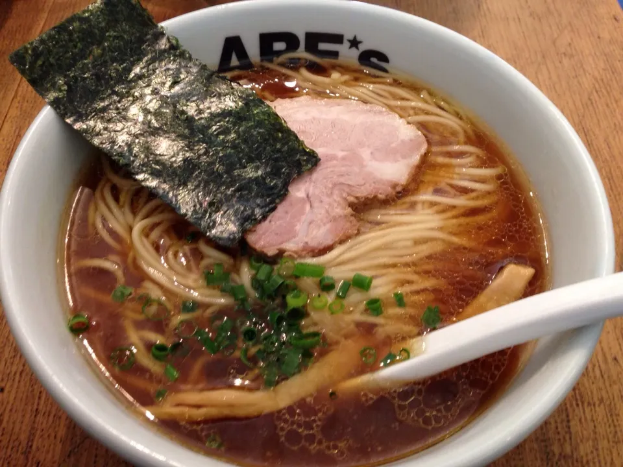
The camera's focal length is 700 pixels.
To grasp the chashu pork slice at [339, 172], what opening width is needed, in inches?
~2.5 inches
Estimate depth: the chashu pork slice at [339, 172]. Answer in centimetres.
~23.7 centimetres
